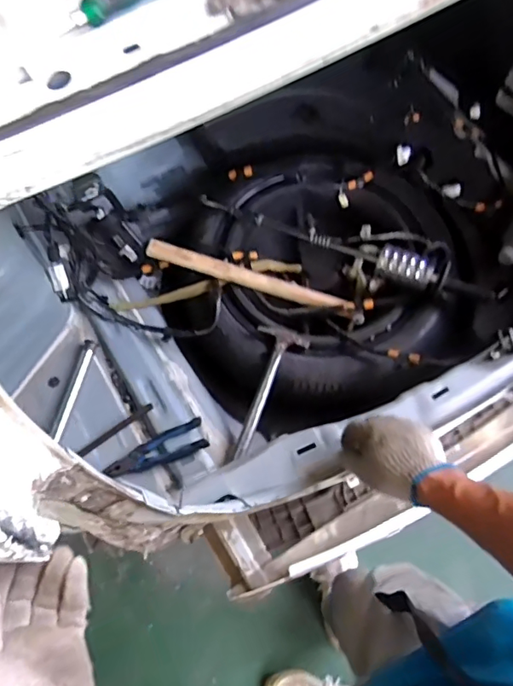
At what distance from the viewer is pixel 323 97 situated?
1.230 m

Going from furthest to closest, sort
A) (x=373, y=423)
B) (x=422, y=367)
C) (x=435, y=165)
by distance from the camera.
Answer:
(x=435, y=165) → (x=422, y=367) → (x=373, y=423)

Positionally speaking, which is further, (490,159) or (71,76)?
(490,159)

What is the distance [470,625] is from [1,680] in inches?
15.92

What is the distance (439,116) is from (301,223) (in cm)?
40.2

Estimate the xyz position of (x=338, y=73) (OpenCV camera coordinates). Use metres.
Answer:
(0.195, -0.640, 1.241)

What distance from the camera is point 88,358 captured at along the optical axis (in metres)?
0.970

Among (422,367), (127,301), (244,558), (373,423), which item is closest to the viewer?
(373,423)

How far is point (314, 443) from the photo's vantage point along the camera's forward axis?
2.302 feet

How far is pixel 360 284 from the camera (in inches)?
42.45

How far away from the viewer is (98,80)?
1.515 ft

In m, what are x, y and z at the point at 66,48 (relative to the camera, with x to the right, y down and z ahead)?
(-0.178, -0.277, 0.481)

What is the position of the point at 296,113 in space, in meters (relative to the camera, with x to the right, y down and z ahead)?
(0.092, -0.533, 1.210)

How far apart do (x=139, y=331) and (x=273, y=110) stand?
0.588m

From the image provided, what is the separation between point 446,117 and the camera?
1.195 meters

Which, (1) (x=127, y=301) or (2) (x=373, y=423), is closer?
(2) (x=373, y=423)

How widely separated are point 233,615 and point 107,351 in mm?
718

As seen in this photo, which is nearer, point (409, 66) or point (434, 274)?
point (434, 274)

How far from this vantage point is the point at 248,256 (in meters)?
1.057

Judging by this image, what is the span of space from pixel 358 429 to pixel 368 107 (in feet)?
2.946

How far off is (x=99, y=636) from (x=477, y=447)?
3.116 ft

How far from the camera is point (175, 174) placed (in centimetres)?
131.6

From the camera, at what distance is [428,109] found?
3.931 ft
